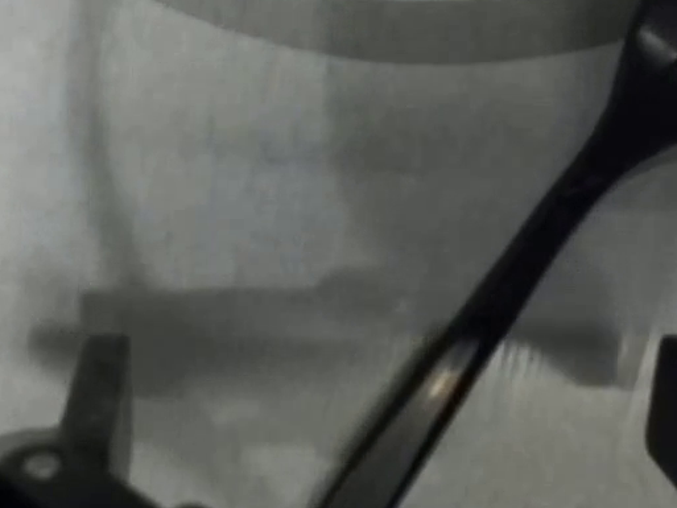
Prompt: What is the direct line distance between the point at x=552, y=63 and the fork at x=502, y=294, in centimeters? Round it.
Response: 4 cm

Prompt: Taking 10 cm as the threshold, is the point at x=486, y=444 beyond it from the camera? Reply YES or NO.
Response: YES

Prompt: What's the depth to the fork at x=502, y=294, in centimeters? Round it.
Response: 18 cm

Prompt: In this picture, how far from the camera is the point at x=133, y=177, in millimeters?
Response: 161 mm

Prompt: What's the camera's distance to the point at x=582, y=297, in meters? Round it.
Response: 0.18 m

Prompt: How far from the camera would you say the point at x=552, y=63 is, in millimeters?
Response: 168 mm

